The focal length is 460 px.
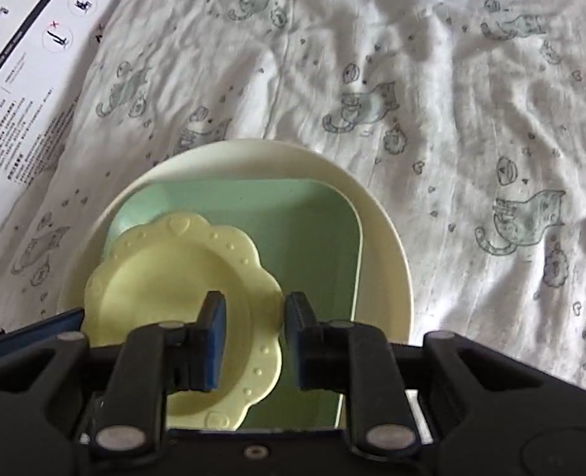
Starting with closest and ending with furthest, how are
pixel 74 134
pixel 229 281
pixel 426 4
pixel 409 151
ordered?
1. pixel 229 281
2. pixel 409 151
3. pixel 426 4
4. pixel 74 134

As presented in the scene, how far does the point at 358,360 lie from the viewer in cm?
8.5

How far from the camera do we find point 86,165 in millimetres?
305

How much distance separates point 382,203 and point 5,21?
384 millimetres

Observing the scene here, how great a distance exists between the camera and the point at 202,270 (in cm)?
17.2

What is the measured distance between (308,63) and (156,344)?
229 mm

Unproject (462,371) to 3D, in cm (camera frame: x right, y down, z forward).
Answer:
(3.1, 2.5, 7.7)

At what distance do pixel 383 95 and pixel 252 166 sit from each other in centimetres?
8.5

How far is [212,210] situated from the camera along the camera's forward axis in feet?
0.79

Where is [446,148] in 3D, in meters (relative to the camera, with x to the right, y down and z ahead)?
(0.079, -0.045, 0.223)

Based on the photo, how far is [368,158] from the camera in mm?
236

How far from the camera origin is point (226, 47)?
30.3 cm

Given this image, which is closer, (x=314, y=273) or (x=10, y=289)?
(x=314, y=273)

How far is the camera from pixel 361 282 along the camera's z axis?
0.640ft

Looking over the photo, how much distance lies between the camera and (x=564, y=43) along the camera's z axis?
22.4 centimetres

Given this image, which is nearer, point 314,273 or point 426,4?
point 314,273

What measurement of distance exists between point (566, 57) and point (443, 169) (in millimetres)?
112

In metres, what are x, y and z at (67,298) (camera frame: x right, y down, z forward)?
(-0.128, 0.037, 0.240)

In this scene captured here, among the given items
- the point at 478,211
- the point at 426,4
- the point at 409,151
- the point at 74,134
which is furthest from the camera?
the point at 74,134

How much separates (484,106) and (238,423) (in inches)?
7.73

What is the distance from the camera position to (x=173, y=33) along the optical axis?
33.0 cm

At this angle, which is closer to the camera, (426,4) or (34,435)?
(34,435)

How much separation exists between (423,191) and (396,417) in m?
0.17
